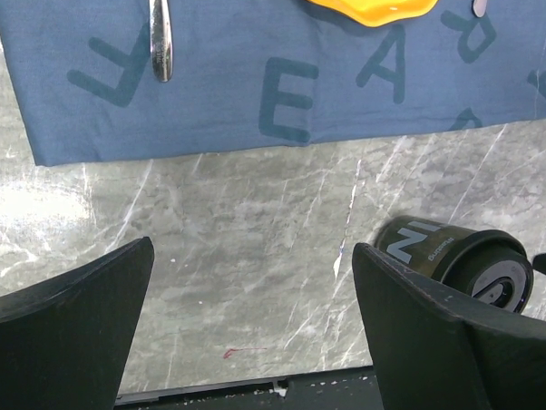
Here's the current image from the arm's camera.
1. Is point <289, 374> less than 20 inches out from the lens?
yep
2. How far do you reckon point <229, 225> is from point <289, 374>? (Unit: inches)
6.6 inches
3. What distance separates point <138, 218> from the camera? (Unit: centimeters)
25.4 centimeters
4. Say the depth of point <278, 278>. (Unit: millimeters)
310 millimeters
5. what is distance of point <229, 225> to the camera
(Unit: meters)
0.281 meters
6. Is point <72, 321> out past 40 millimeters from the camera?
yep
